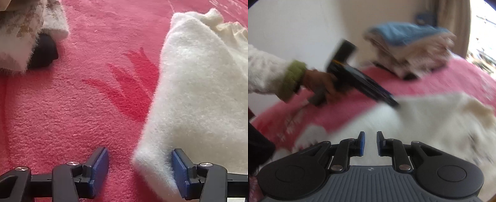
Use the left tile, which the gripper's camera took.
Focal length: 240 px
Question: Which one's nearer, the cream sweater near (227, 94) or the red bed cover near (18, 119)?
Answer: red bed cover

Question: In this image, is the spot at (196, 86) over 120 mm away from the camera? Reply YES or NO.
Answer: YES

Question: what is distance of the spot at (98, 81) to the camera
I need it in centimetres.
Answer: 20.1

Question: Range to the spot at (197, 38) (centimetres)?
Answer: 23.2

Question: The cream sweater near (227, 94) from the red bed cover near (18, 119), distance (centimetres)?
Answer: 16.7

